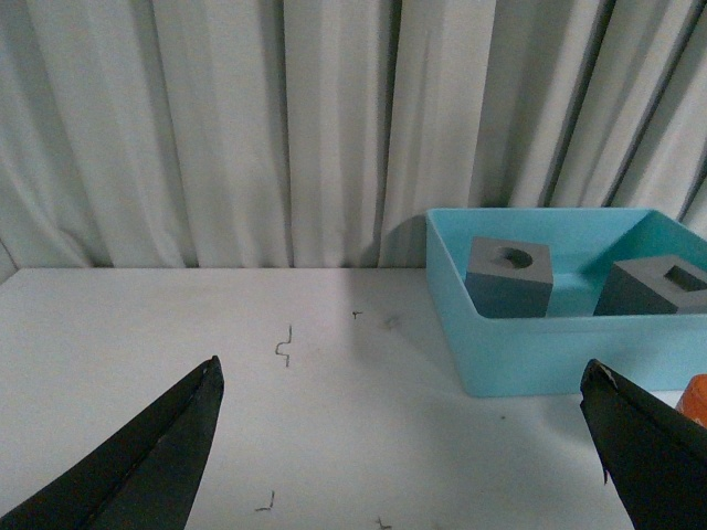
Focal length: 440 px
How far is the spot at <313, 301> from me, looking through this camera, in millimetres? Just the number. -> 564
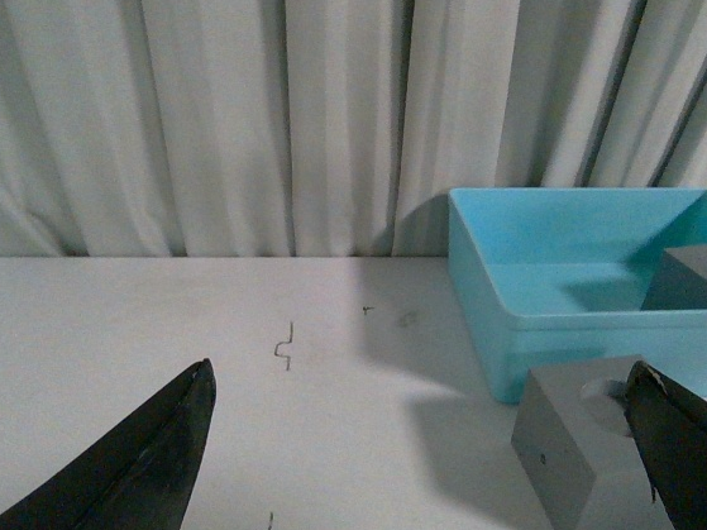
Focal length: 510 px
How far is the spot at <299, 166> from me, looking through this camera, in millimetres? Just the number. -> 554
